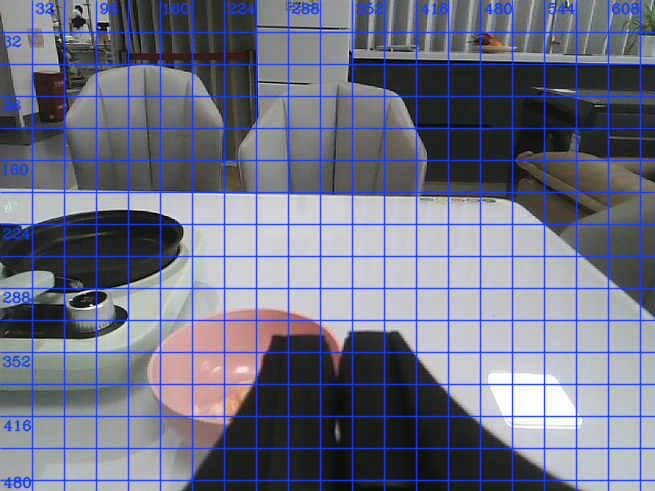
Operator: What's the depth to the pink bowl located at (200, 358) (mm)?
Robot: Roughly 383 millimeters
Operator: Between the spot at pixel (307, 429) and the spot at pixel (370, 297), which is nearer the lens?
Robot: The spot at pixel (307, 429)
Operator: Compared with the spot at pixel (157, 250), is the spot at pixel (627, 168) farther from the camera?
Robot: Yes
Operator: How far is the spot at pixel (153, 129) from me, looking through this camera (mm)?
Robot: Roughly 1739 millimeters
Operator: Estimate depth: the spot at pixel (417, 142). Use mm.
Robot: Roughly 1228 millimeters
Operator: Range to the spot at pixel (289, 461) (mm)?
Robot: Roughly 71 millimeters
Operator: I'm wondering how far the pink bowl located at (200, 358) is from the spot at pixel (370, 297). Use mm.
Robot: Roughly 232 millimeters
